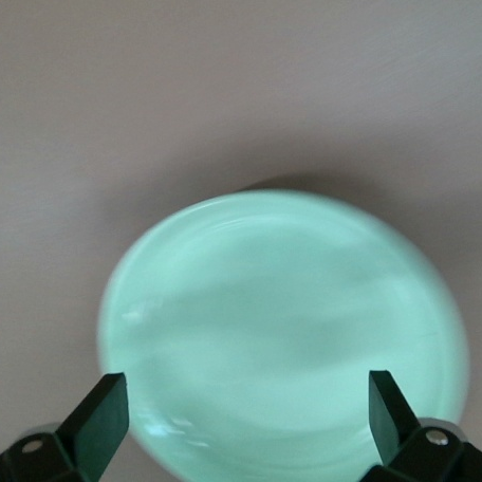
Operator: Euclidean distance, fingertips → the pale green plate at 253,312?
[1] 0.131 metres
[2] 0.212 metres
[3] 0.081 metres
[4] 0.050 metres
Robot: [3] 0.081 metres
